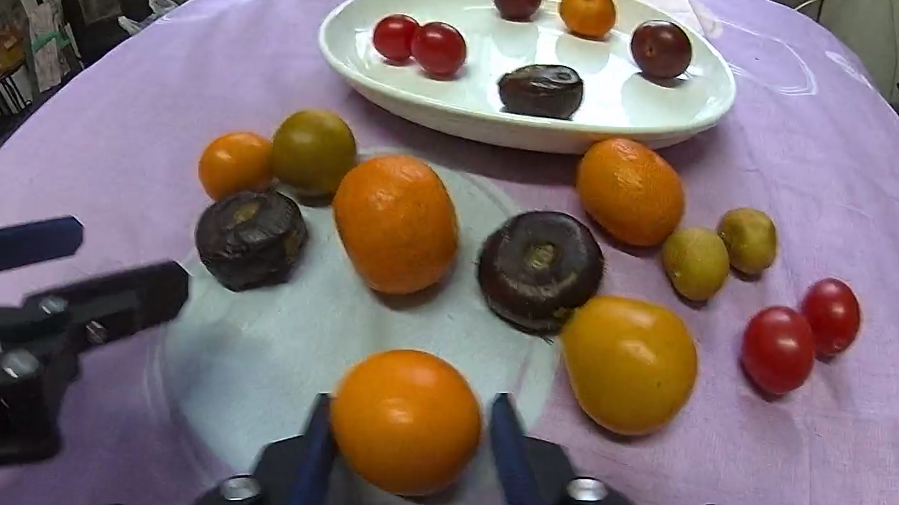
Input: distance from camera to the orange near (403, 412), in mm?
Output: ~97 millimetres
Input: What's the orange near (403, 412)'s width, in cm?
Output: ~3.7 centimetres
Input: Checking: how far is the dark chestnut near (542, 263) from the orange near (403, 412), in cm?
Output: ~6.9 centimetres
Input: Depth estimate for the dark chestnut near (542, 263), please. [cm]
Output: ~13.7 centimetres
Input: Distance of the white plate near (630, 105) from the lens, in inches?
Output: ~8.3 inches
